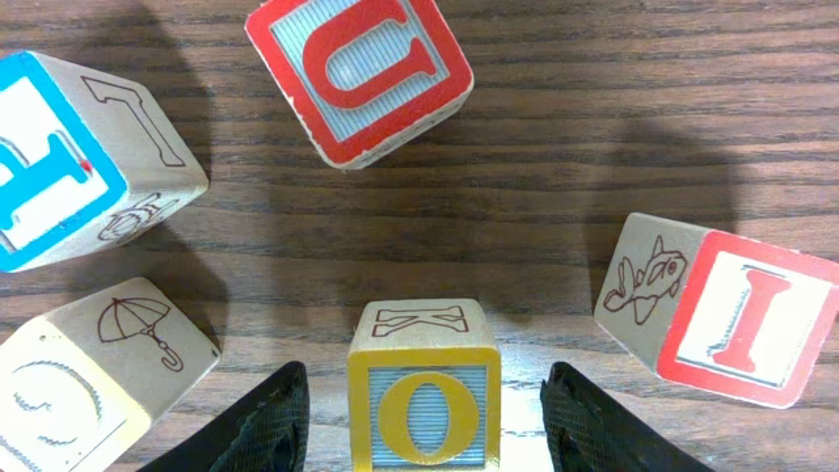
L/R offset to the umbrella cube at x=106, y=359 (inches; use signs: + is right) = -2.4
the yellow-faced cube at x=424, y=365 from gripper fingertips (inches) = 0.7
